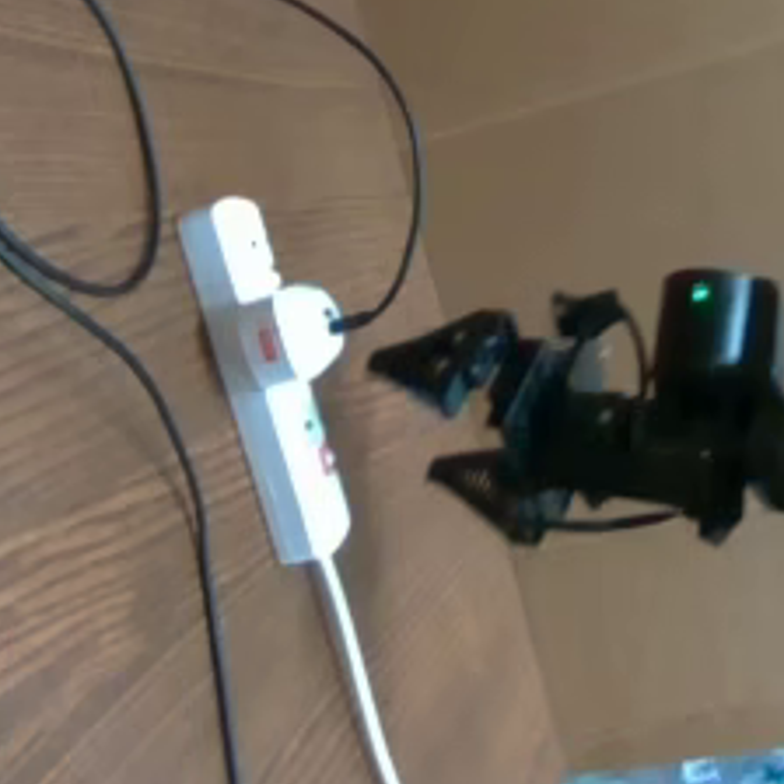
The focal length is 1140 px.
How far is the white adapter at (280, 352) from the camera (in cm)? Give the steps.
True size ≈ 20.2 cm
Endpoints: (235, 200), (338, 542)
Apparent size = sqrt((338 - 235)^2 + (542 - 200)^2) = 357 px
Depth = focal length * true size / apparent size = 1140 * 20.2 / 357 = 64.5 cm
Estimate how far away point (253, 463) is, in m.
0.63
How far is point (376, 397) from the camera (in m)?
0.82
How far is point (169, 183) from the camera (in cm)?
62.0
